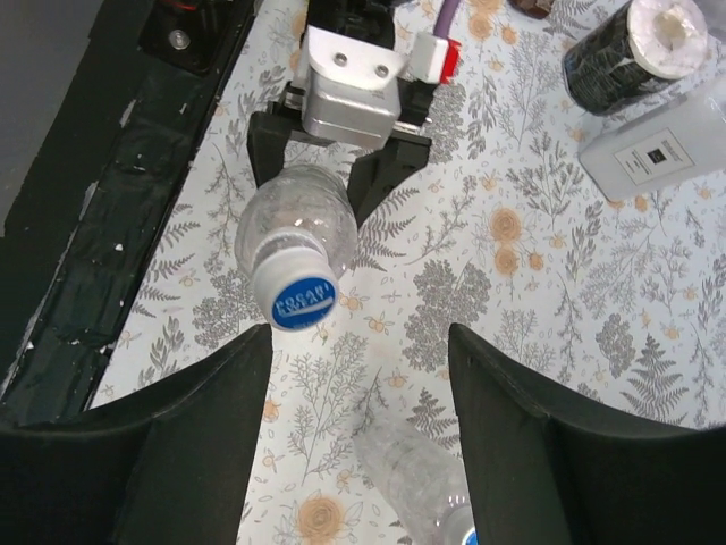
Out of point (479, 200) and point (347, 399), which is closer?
point (347, 399)

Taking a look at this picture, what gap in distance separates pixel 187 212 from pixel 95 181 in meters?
0.087

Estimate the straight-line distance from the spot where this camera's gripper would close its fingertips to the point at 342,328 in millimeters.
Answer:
308

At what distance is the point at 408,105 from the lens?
0.686ft

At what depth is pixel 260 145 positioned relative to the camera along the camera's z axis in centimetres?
25.9

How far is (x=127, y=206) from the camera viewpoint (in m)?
0.420

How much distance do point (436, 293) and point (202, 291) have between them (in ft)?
0.785

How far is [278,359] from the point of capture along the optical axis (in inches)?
17.23

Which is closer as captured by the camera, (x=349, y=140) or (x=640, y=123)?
(x=349, y=140)

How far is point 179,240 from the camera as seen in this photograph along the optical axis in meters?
0.425

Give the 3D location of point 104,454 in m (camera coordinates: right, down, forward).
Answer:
(-0.032, 0.022, 0.054)

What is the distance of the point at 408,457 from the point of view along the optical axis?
0.354m

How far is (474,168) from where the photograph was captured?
1.660ft

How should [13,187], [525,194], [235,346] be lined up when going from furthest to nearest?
[525,194]
[13,187]
[235,346]

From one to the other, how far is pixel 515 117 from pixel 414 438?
38.2cm

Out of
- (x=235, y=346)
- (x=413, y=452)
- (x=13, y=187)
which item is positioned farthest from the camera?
(x=13, y=187)

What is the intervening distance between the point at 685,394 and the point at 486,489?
1.934ft

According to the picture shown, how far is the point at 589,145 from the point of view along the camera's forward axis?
1.745ft

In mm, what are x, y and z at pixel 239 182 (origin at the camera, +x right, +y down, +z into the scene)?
(-123, -95, 443)

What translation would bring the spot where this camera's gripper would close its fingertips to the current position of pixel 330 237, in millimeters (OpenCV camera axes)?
(-14, -37, 55)

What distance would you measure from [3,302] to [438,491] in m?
0.395

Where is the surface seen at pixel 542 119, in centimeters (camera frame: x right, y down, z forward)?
(21.6, -19.0, 53.3)

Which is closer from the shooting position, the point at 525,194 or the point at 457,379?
the point at 457,379

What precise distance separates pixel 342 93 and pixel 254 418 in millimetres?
140

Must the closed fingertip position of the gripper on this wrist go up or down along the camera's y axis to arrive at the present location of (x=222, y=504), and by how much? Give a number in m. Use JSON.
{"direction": "down", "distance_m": 0.031}

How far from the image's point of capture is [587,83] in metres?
0.515

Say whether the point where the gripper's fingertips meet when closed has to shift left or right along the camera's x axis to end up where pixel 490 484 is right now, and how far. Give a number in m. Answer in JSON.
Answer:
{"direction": "right", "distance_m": 0.030}
